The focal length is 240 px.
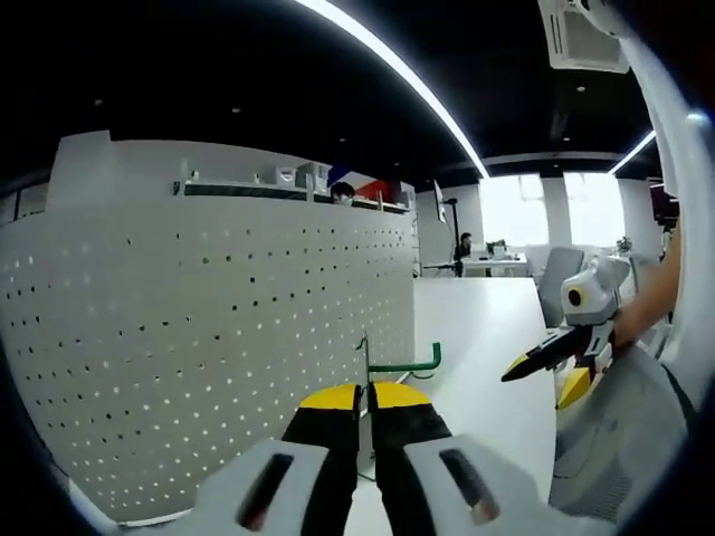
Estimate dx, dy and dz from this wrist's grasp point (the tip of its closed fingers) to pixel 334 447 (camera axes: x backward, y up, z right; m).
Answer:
(0.068, -0.001, -0.005)

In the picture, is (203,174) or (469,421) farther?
(203,174)

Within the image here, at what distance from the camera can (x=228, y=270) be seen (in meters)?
0.21

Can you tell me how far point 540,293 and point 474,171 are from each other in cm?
477.2

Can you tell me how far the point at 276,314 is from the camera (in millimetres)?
259

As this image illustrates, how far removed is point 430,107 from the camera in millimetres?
2090

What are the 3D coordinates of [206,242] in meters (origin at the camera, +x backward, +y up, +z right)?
(-0.193, 0.029, -0.150)

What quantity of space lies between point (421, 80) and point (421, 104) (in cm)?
100.8

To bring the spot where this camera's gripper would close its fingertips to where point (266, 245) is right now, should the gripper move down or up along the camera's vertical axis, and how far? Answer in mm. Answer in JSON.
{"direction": "up", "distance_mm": 81}

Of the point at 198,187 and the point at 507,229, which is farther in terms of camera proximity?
the point at 507,229

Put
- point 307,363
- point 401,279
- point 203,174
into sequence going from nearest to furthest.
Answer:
1. point 307,363
2. point 401,279
3. point 203,174

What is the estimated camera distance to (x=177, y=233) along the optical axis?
16.8 centimetres

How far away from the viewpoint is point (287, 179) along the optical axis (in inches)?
97.71

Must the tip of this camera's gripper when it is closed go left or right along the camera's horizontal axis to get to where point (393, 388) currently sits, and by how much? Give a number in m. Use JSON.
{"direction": "right", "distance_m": 0.017}

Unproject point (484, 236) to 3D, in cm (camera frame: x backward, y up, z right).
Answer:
(-483.1, 83.6, 282.3)

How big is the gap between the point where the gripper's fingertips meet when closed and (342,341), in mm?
230

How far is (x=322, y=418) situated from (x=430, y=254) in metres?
5.33

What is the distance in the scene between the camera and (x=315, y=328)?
0.31m

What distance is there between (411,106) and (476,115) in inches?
42.17

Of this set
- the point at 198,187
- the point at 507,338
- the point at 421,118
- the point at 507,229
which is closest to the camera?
the point at 507,338

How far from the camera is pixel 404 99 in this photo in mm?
2393

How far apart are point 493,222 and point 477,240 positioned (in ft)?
1.88

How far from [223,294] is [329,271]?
151 mm

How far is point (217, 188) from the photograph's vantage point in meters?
1.90

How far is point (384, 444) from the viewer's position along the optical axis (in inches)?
2.19

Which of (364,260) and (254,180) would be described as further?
(254,180)

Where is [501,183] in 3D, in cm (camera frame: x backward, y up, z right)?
(-451.6, 207.3, 326.9)
